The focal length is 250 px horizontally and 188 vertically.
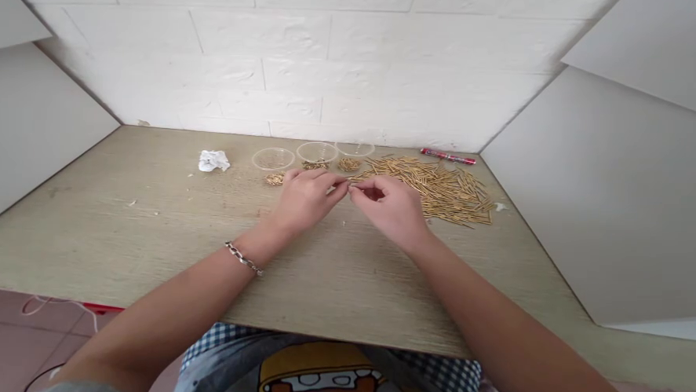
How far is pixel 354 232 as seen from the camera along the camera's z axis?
14.66 inches

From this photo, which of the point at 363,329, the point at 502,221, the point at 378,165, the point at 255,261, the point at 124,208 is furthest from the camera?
the point at 378,165

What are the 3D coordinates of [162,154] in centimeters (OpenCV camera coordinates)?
(-36.2, -10.2, 42.3)

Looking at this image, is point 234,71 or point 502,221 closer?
point 234,71

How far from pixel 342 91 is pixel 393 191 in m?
0.260

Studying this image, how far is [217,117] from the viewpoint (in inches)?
17.98

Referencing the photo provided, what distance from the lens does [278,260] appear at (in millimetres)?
324

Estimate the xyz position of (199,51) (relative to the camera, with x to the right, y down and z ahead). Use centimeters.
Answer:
(-23.3, -30.0, 32.1)

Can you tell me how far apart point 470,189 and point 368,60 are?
0.325 metres

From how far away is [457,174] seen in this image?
19.53 inches

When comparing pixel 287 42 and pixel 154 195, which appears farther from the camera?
pixel 154 195

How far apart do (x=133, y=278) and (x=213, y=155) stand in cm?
25.7

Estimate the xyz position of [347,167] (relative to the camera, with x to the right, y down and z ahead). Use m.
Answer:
(-0.002, -0.068, 0.458)

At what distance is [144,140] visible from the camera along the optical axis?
447mm

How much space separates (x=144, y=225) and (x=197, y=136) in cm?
27.3

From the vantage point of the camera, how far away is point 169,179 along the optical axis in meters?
0.385

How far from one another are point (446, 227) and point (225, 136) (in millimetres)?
470

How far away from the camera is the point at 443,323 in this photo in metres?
0.317

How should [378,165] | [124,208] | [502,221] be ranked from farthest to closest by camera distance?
[378,165]
[502,221]
[124,208]

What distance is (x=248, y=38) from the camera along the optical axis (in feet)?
1.010

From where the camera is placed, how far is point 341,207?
40.8 centimetres

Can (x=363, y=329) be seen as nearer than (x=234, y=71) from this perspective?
Yes

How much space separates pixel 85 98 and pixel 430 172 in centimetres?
86.5
